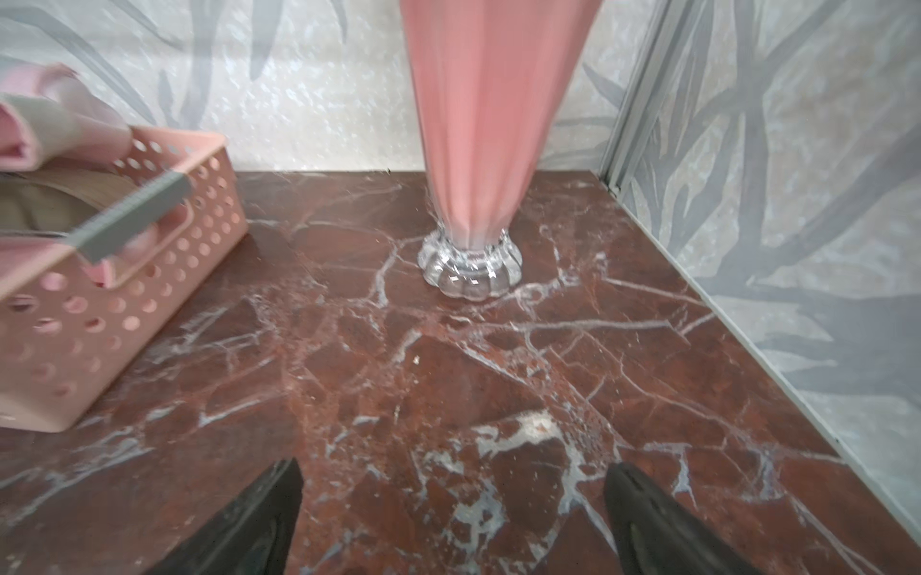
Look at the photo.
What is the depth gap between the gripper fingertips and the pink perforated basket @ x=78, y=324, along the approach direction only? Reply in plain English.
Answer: The gripper's remaining advance to be level with the pink perforated basket @ x=78, y=324 is 8.2 cm.
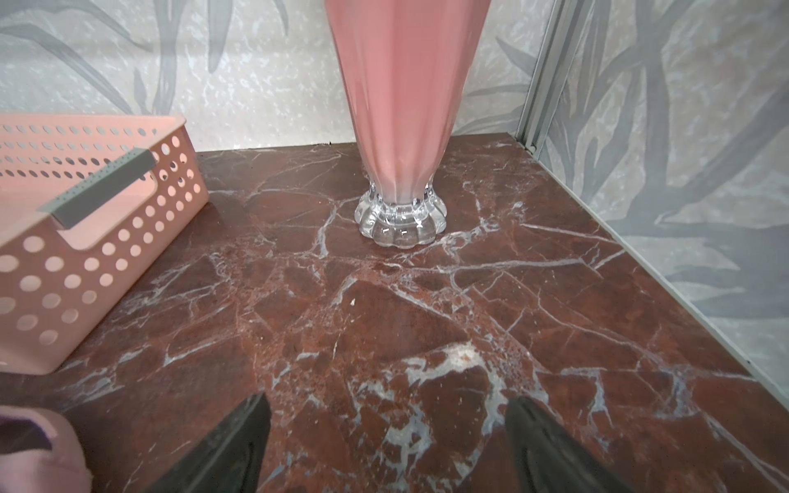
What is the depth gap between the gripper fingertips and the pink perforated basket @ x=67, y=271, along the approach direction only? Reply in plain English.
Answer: The gripper's remaining advance to be level with the pink perforated basket @ x=67, y=271 is 8.7 cm.
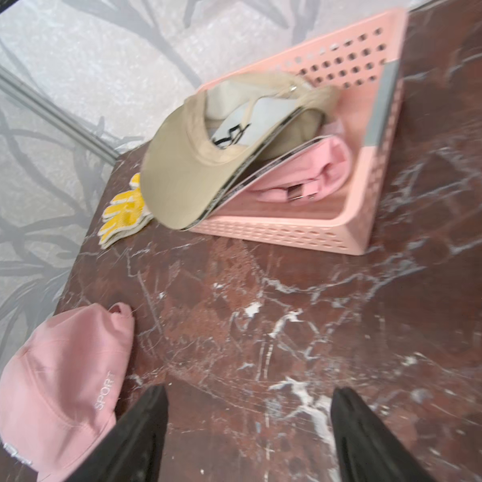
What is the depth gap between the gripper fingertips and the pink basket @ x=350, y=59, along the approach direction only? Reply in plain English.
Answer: The gripper's remaining advance to be level with the pink basket @ x=350, y=59 is 29.3 cm.
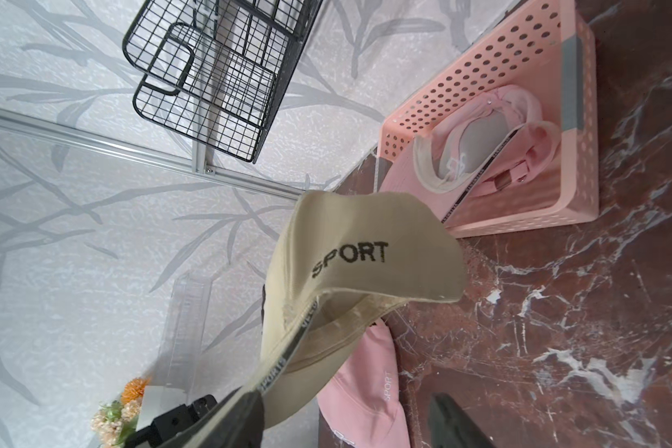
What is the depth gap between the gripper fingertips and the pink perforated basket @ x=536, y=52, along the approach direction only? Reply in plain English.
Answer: The gripper's remaining advance to be level with the pink perforated basket @ x=536, y=52 is 32.4 cm.
